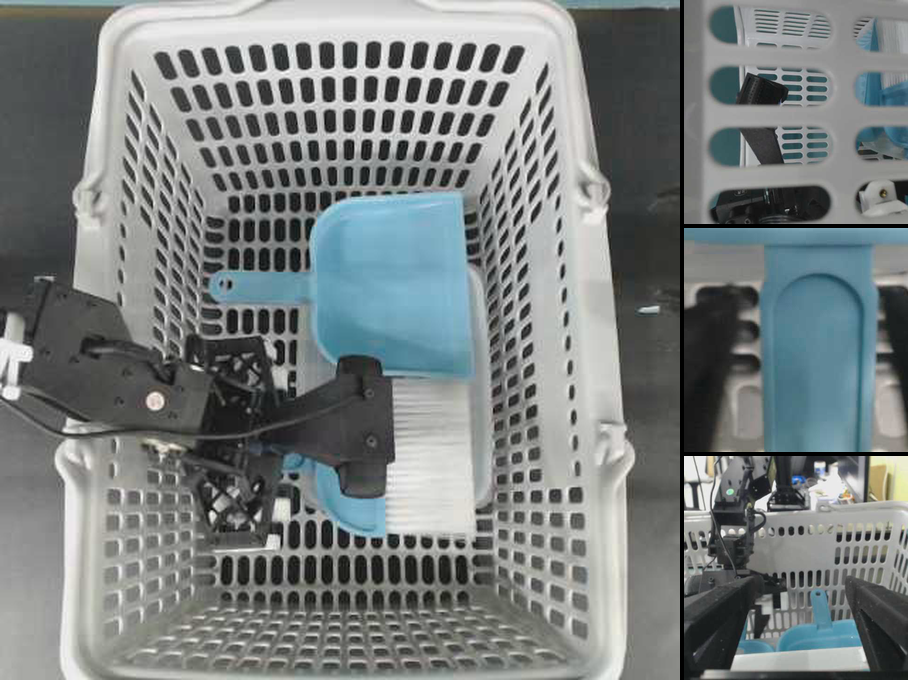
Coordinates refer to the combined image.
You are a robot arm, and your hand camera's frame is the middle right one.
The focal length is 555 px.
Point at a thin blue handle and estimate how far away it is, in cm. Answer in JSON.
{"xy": [817, 361], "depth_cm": 12.4}
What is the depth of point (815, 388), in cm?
12.6
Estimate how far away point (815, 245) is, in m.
0.113
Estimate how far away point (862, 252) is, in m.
0.114
